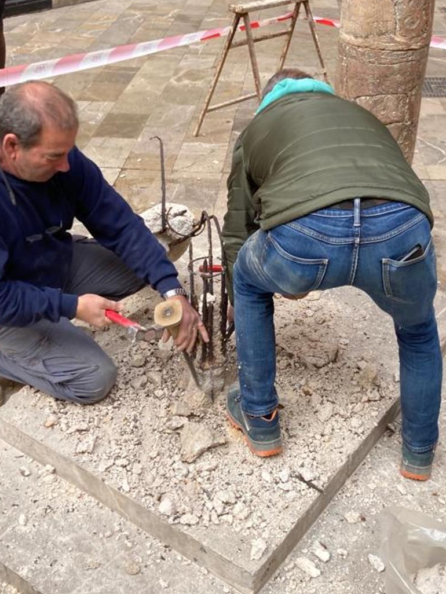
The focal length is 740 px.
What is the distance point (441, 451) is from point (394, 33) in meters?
1.94

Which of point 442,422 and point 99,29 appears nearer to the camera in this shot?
point 442,422

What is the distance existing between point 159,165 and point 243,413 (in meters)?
3.21

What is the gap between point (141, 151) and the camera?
18.9 feet

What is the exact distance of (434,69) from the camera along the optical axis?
304 inches

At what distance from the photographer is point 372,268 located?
2188 mm

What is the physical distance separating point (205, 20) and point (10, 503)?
7.97 meters

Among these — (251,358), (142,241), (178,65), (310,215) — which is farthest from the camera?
(178,65)

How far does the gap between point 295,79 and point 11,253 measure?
123cm

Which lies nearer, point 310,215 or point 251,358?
point 310,215

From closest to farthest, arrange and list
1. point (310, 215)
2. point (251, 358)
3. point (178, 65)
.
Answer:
1. point (310, 215)
2. point (251, 358)
3. point (178, 65)

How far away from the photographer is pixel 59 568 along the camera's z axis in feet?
8.33

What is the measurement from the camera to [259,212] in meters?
2.55

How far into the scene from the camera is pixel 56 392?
9.65 feet

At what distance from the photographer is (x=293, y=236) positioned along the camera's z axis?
218 cm

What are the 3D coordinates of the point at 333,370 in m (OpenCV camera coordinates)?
(0.47, 0.31, 3.16)

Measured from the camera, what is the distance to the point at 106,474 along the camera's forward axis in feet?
8.77

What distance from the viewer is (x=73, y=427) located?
112 inches

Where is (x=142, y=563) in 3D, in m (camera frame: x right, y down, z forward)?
(-0.27, 0.90, 2.55)

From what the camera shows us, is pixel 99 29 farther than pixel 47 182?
Yes

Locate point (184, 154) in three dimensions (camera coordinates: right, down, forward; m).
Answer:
(-0.30, -1.11, 5.72)

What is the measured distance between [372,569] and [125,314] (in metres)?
1.57

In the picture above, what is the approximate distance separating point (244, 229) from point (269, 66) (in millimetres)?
5328
